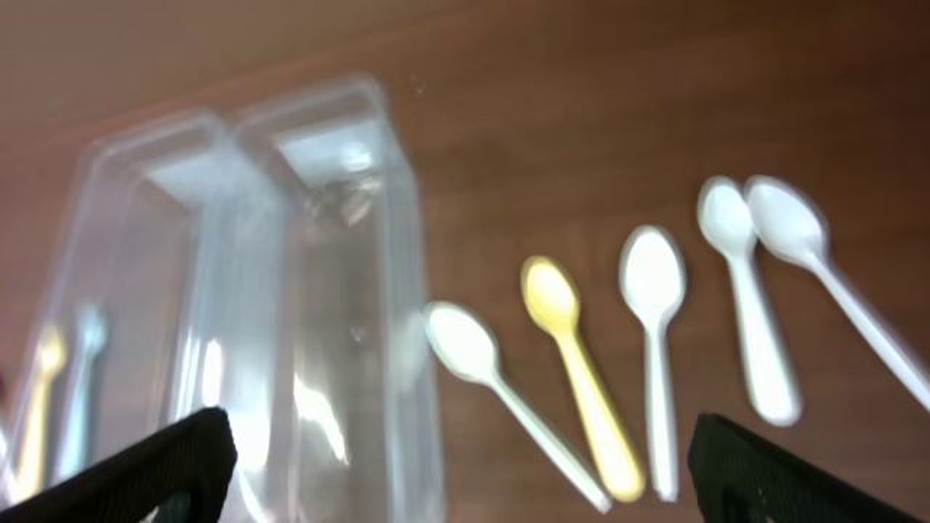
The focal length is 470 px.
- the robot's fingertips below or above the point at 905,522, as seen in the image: above
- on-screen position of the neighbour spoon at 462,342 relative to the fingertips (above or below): above
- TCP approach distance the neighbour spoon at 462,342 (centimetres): 21.6
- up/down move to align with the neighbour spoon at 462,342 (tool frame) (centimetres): down by 12.6
